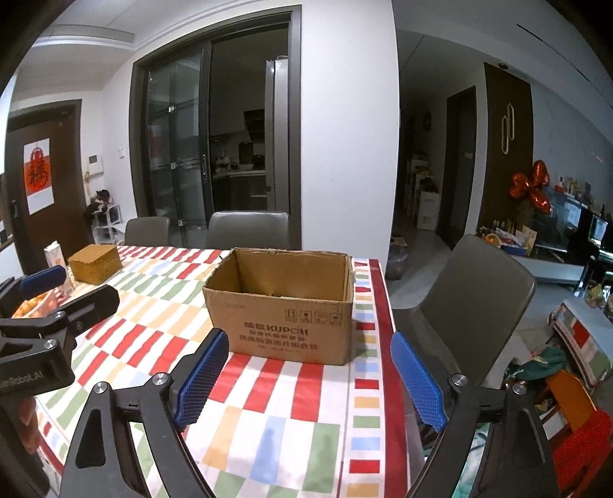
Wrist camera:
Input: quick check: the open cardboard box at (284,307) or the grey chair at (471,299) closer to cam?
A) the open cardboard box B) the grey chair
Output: A
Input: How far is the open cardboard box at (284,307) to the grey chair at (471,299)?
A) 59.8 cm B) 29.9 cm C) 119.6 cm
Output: A
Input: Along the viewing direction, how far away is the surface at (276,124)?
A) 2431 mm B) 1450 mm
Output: B
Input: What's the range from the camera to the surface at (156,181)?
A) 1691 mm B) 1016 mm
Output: A
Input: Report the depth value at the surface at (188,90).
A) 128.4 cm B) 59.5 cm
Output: A
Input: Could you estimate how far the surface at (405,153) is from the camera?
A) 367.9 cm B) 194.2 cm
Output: A
